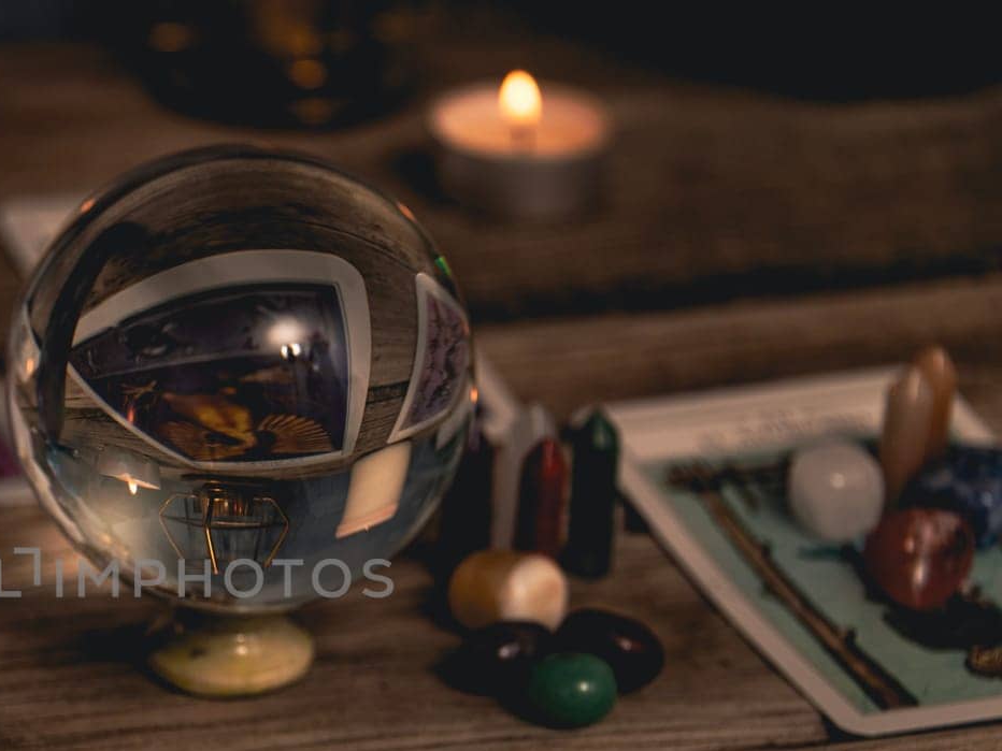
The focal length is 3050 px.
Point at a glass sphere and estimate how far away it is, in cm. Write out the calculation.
Location: (241, 378)
Endpoints: (13, 327), (468, 430)
Size in the image = √((468 − 13)² + (430 − 327)²) = 467 px
Physical size ≈ 7.3 cm
Depth = focal length × physical size / size in the image = 3050 × 7.3 / 467 = 47.7 cm
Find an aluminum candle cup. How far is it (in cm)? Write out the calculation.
Location: (520, 148)
Endpoints: (430, 134), (605, 162)
Size in the image = √((605 − 430)² + (162 − 134)²) = 177 px
Physical size ≈ 4.0 cm
Depth = focal length × physical size / size in the image = 3050 × 4.0 / 177 = 68.9 cm
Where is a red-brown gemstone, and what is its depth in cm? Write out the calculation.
Location: (920, 558)
Endpoints: (864, 569), (975, 544)
Size in the image = √((975 − 864)² + (569 − 544)²) = 114 px
Physical size ≈ 2.0 cm
Depth = focal length × physical size / size in the image = 3050 × 2.0 / 114 = 53.5 cm
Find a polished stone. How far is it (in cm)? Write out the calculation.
Location: (591, 497)
Endpoints: (586, 576), (598, 409)
Size in the image = √((598 − 586)² + (576 − 409)²) = 167 px
Physical size ≈ 3.0 cm
Depth = focal length × physical size / size in the image = 3050 × 3.0 / 167 = 54.8 cm
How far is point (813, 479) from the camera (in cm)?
56.1
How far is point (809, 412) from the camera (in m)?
0.602
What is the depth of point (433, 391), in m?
0.485
